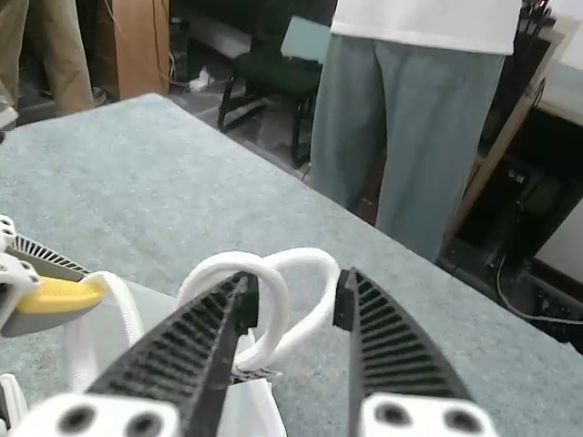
Determine whether the spot at [60, 330] is located at a distance greater than 0.3 m from the camera.
[1] Yes
[2] No
Answer:
1
Please tell me the depth of the spot at [278, 132] as seen from the camera.
[1] 2.02 m
[2] 1.24 m
Answer:
1
What's the distance to the spot at [306, 59] from the camera position?
[1] 6.88 m
[2] 3.54 m
[3] 1.82 m
Answer:
3
Estimate the camera's range to the spot at [453, 303].
[1] 0.33 m
[2] 0.56 m
Answer:
2
What distance is the spot at [290, 113] from the camera at?
[1] 2.18 m
[2] 1.40 m
Answer:
1
